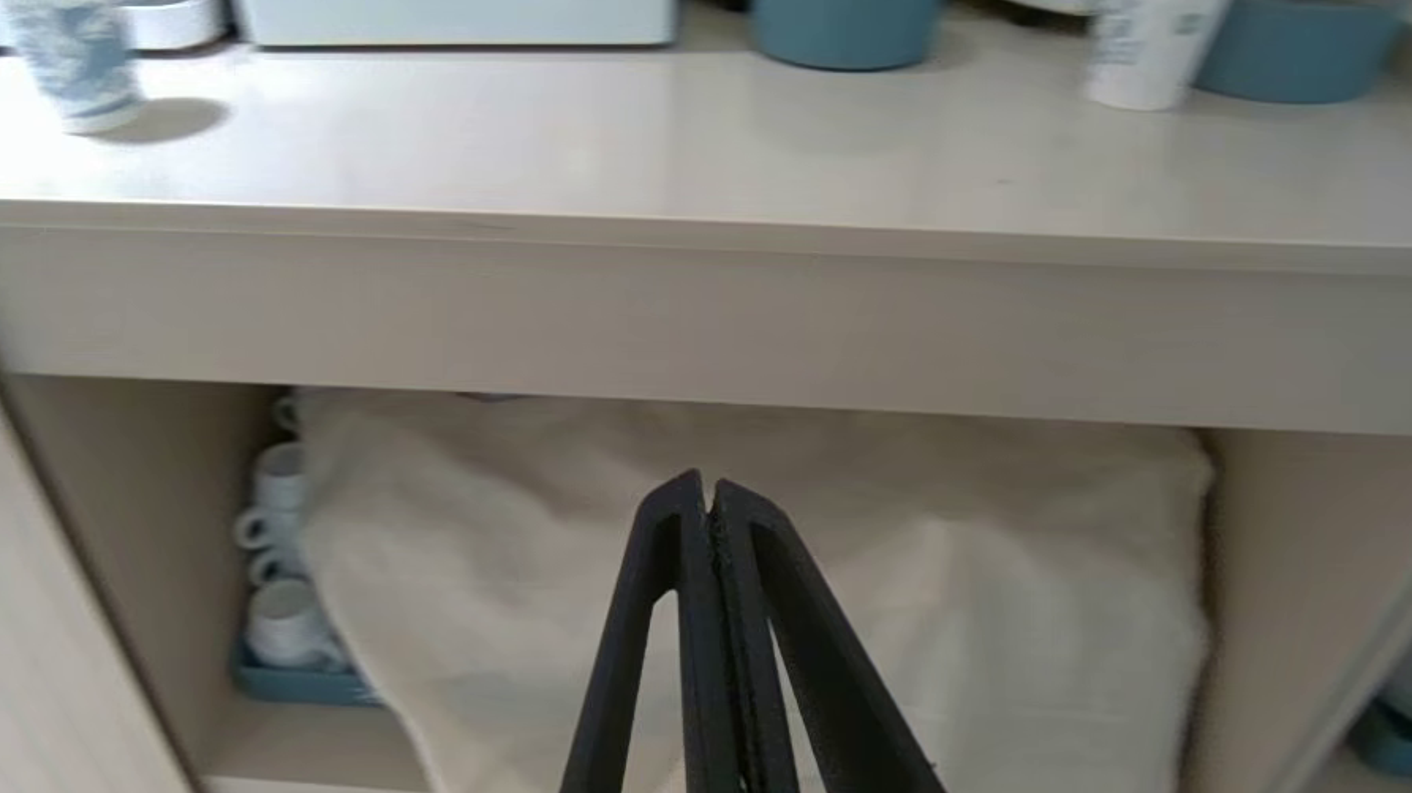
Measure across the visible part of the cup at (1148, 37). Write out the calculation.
Actual span ≈ 6.2 cm
Edges: (1091, 29), (1209, 46)
Apparent span = sqrt((1209 - 1091)^2 + (46 - 29)^2) = 119 px
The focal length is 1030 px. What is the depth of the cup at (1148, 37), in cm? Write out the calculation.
Distance = focal length * actual span / apparent span = 1030 * 6.2 / 119 = 53.7 cm
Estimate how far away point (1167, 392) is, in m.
0.520
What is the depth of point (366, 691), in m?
0.877
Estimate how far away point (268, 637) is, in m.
0.863
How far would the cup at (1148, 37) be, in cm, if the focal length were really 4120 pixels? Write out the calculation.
Distance = focal length * actual span / apparent span = 4120 * 6.2 / 119 = 214.7 cm
